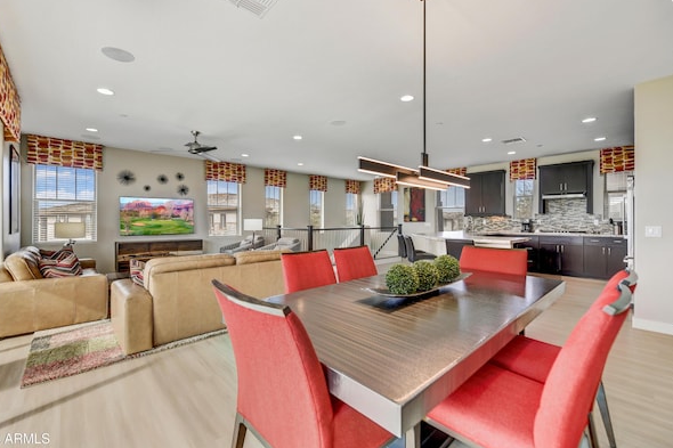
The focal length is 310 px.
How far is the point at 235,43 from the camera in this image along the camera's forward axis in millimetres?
2506

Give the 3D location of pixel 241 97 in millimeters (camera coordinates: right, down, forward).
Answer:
(-1137, -1512, 3636)

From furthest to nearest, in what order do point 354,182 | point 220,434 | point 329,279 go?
point 354,182 > point 329,279 > point 220,434

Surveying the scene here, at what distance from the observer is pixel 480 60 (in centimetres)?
275

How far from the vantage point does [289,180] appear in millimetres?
9011

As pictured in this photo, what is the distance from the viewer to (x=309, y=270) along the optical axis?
2297 millimetres

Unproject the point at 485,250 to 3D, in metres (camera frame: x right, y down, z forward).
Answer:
(1.32, 0.23, 2.76)

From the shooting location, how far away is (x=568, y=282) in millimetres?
5631

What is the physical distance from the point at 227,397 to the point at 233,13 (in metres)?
2.66

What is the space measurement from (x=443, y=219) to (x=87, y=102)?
8.09 meters

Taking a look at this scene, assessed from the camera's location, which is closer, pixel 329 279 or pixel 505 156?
pixel 329 279

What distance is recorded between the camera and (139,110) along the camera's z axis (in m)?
4.05

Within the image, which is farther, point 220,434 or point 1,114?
point 1,114

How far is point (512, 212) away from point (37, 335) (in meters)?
8.44

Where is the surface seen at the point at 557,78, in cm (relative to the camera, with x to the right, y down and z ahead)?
(221, -147, 308)

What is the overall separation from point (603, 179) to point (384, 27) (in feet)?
20.8

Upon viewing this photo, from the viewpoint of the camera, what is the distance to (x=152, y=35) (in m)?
2.40

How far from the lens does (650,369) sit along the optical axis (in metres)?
2.45

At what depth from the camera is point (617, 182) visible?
606 centimetres

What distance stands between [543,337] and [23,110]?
22.3ft

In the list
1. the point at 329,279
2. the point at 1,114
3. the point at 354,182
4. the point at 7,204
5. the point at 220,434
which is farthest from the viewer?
the point at 354,182

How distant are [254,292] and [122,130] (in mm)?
3805
